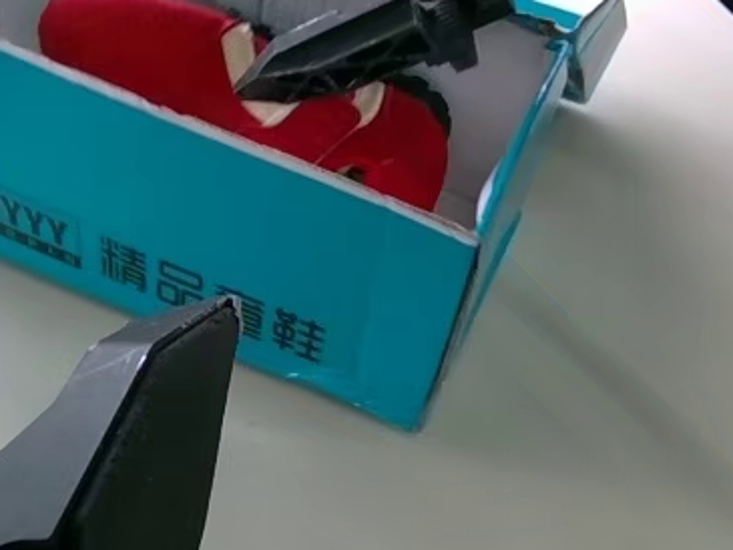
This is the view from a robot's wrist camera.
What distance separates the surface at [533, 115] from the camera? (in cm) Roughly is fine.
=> 24 centimeters.
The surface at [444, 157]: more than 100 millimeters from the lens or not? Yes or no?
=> Yes.
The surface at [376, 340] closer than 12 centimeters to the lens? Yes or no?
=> No.
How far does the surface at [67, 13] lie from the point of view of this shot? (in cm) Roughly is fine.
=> 29 centimeters.
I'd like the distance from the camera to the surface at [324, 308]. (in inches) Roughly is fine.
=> 9 inches.
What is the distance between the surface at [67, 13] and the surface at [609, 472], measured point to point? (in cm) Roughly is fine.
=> 24 centimeters.
